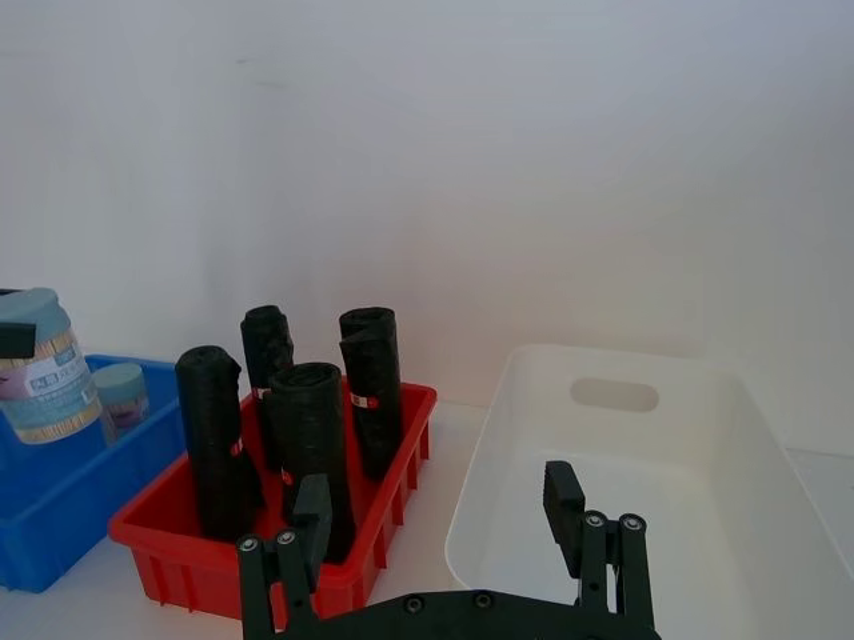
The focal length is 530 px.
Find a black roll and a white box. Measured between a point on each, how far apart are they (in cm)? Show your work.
Black roll: pixel (230, 499), depth ≈ 39.7 cm
White box: pixel (677, 447), depth ≈ 48.2 cm
Offset across the image ≈ 38.1 cm
Depth offset = 48.2 − 39.7 = 8.5 cm
Straight-line distance = √(offset across the image² + depth offset²) = √(38.1² + 8.5²) = 39.0 cm
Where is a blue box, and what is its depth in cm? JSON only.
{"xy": [63, 487], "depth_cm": 38.3}
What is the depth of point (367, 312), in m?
0.449
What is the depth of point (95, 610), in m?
0.369
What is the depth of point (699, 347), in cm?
52.1
